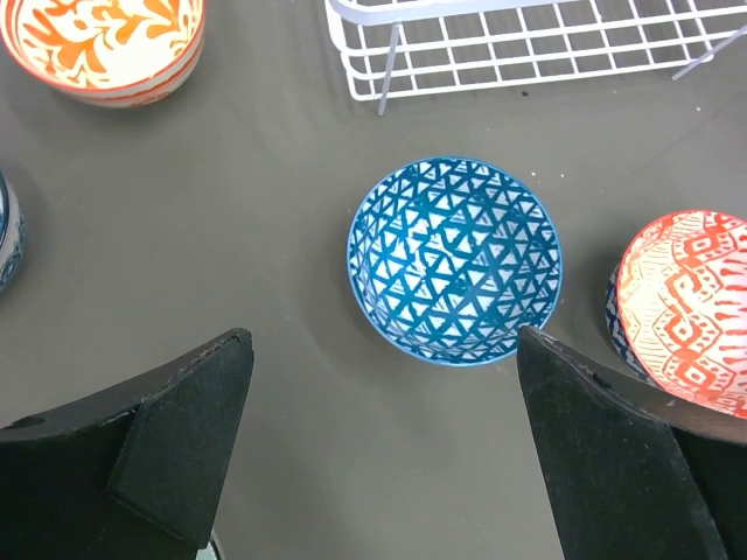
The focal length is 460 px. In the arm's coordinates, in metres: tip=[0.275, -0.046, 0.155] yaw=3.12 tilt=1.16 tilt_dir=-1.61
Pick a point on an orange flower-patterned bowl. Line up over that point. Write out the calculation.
Orange flower-patterned bowl: pixel (112, 53)
Spot straight below the gripper: (375, 374)
Error right in the picture ≈ -0.180 m
Error up in the picture ≈ 0.211 m
Picture right, in the arm's axes = (cos(yaw), sin(yaw)) = (cos(3.12), sin(3.12)) = (-1.000, 0.022)
Picture up, in the arm's axes = (-sin(yaw), cos(yaw)) = (-0.022, -1.000)
Move = error right · picture right + error up · picture up = -0.180 · (-1.000, 0.022) + 0.211 · (-0.022, -1.000) = (0.175, -0.215) m
New position = tip + move = (0.275, -0.046) + (0.175, -0.215) = (0.450, -0.261) m
Length of the move = √(0.175² + (-0.215)²) = 0.277 m
Already lined up (within 0.02 m)? 0.277 ≥ 0.02, so no
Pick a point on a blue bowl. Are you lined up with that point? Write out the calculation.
Blue bowl: pixel (455, 259)
Spot straight below the gripper: (375, 374)
Error right in the picture ≈ 0.051 m
Error up in the picture ≈ 0.072 m
Picture right, in the arm's axes = (cos(yaw), sin(yaw)) = (cos(3.12), sin(3.12)) = (-1.000, 0.022)
Picture up, in the arm's axes = (-sin(yaw), cos(yaw)) = (-0.022, -1.000)
Move = error right · picture right + error up · picture up = 0.051 · (-1.000, 0.022) + 0.072 · (-0.022, -1.000) = (-0.053, -0.071) m
New position = tip + move = (0.275, -0.046) + (-0.053, -0.071) = (0.222, -0.117) m
Length of the move = √((-0.053)² + (-0.071)²) = 0.089 m
Lined up (within 0.02 m)? 0.089 ≥ 0.02, so no
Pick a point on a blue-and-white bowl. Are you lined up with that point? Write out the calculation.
Blue-and-white bowl: pixel (12, 216)
Spot straight below the gripper: (375, 374)
Error right in the picture ≈ -0.202 m
Error up in the picture ≈ 0.081 m
Picture right, in the arm's axes = (cos(yaw), sin(yaw)) = (cos(3.12), sin(3.12)) = (-1.000, 0.022)
Picture up, in the arm's axes = (-sin(yaw), cos(yaw)) = (-0.022, -1.000)
Move = error right · picture right + error up · picture up = -0.202 · (-1.000, 0.022) + 0.081 · (-0.022, -1.000) = (0.200, -0.085) m
New position = tip + move = (0.275, -0.046) + (0.200, -0.085) = (0.475, -0.131) m
Length of the move = √(0.200² + (-0.085)²) = 0.217 m
Lined up (within 0.02 m)? 0.217 ≥ 0.02, so no
